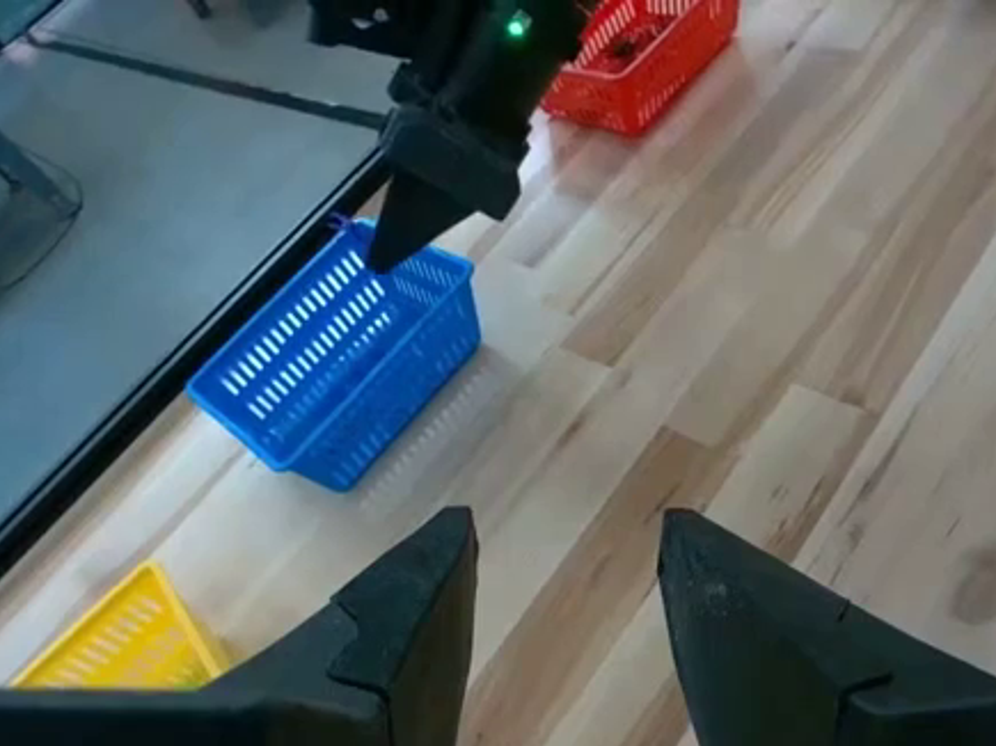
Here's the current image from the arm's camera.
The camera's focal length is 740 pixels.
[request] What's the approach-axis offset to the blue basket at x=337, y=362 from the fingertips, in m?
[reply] 0.369
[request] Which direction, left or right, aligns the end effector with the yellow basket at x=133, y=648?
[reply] left
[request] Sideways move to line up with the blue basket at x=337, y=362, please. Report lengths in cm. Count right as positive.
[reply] -12.3
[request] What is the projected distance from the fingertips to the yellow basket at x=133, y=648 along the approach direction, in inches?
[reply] 8.3
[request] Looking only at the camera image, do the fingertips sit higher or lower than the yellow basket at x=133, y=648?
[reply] higher
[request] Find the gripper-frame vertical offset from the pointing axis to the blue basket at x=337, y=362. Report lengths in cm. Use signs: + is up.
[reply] -7.6
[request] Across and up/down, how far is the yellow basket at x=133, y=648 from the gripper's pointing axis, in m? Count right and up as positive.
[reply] (-0.199, -0.181)
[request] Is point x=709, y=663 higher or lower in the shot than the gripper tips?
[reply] lower
